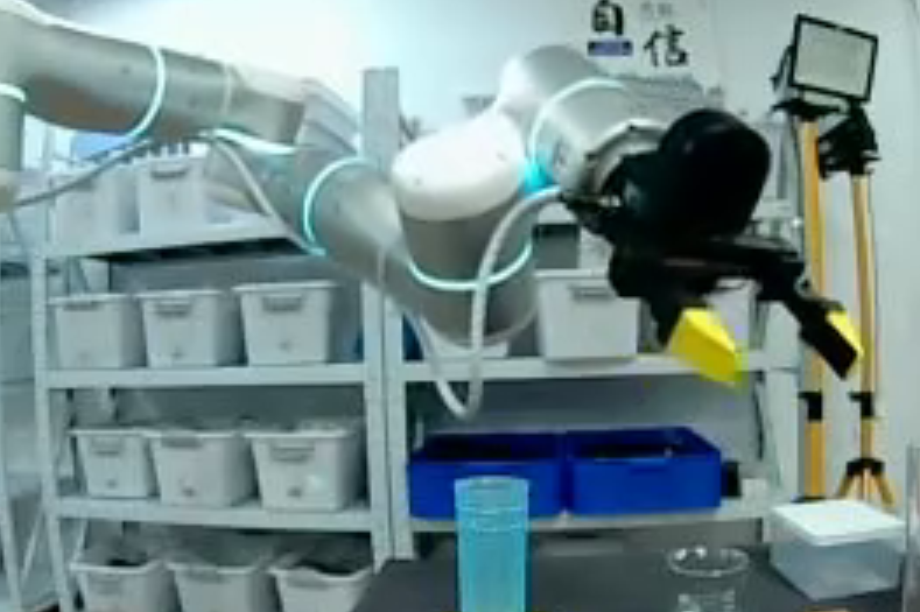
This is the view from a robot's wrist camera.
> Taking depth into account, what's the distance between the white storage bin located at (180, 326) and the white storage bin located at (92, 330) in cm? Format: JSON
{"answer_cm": 32.1}
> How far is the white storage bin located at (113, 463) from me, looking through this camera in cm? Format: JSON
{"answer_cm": 214.7}
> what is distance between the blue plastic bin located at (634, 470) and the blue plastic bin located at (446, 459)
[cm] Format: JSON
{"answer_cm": 59.2}
